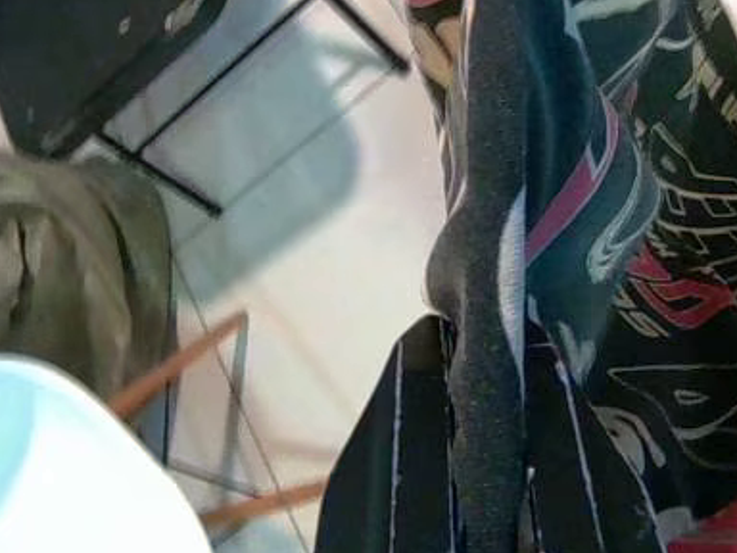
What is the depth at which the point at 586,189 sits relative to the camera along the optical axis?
0.362ft

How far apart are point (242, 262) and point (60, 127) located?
0.365m

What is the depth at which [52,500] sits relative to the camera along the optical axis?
0.870 metres

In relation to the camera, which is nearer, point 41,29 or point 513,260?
point 513,260

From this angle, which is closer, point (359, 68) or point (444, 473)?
point (444, 473)

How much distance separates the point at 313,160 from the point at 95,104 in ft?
1.121

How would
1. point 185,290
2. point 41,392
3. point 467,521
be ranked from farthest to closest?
point 185,290
point 41,392
point 467,521

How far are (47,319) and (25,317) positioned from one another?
3.0 cm

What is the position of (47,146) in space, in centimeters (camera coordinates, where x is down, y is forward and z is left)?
(-14.9, 89.4, 36.9)

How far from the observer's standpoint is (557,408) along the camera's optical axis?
8.0cm

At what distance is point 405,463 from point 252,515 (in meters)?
0.898

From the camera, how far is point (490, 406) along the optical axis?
0.074 m

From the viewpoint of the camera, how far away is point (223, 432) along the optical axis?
1180 mm

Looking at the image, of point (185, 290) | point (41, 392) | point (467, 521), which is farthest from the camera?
point (185, 290)

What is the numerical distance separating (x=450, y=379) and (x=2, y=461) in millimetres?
922

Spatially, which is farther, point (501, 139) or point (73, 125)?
point (73, 125)

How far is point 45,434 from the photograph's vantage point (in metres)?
0.860

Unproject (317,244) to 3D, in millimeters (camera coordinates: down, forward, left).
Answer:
(-46, 1113, 72)

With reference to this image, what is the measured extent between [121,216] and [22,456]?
0.400 metres

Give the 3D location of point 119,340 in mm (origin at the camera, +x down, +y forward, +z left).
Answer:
(89, 1106, 348)

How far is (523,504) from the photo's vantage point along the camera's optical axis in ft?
0.236

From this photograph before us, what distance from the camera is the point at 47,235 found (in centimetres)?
104.6

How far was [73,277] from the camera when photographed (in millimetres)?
1075
